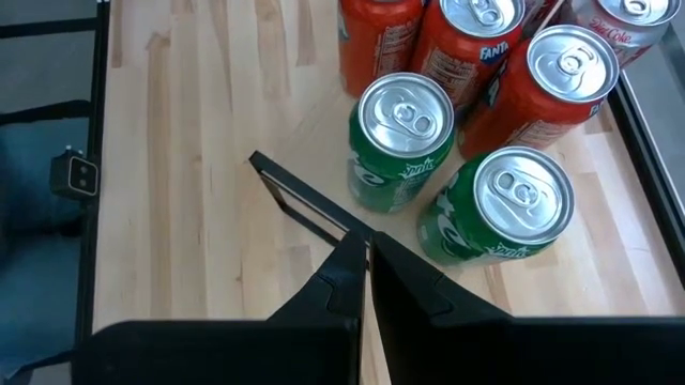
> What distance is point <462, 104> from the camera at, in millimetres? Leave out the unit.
278
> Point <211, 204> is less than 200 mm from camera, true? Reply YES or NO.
NO.
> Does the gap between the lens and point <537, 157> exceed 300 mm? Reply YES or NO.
NO.
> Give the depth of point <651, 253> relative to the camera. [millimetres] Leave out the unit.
432
